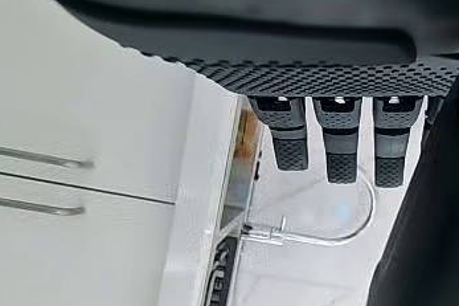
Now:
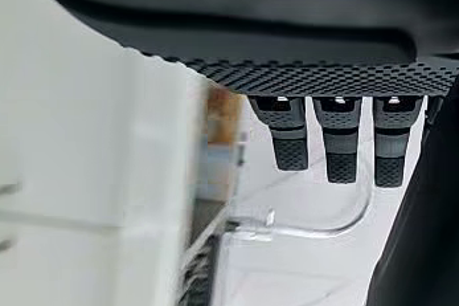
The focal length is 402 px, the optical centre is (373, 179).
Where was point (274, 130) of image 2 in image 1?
on the gripper
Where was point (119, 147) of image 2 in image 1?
[182, 133]
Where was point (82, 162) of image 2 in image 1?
[149, 145]
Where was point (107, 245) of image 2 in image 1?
[164, 214]
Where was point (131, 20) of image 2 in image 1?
on the gripper
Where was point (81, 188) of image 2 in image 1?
[146, 166]
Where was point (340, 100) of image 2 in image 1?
on the gripper
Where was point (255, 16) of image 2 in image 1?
on the gripper
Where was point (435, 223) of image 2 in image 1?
on the gripper
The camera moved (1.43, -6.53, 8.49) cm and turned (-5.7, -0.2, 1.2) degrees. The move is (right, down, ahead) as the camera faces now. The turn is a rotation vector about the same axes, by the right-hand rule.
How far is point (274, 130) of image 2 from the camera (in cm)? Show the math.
In image 1: it moves with the camera, so can't triangulate
Estimated depth ≈ 16.7 cm
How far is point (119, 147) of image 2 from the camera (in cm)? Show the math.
In image 1: (182, 133)
Lens distortion: small
Corrected for the turn = (182, 133) rotated by (5.7, 0.2, -1.2) degrees = (179, 96)
Disparity in x = 179 - 119 = 60 px
Pixels from centre = 179 - 373 = -194 px
Depth = (focal length * move right - pixels from centre * move ahead) / disparity = (402 * 1.43 - (-194) * 8.49) / 60 = (574.86 - (-1647.06)) / 60 = 2221.92 / 60 = 37.0 cm
